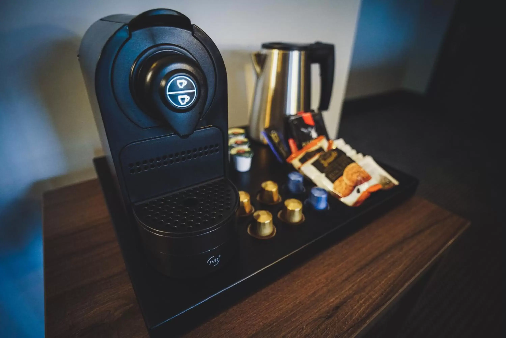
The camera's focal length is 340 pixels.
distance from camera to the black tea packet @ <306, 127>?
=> Roughly 55 centimeters.
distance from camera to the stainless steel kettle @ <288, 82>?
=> Roughly 56 centimeters.
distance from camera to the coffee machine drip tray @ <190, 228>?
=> Roughly 32 centimeters.
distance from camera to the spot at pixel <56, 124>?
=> Roughly 50 centimeters.
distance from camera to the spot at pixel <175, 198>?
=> Roughly 36 centimeters.
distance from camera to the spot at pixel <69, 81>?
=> Roughly 49 centimeters.
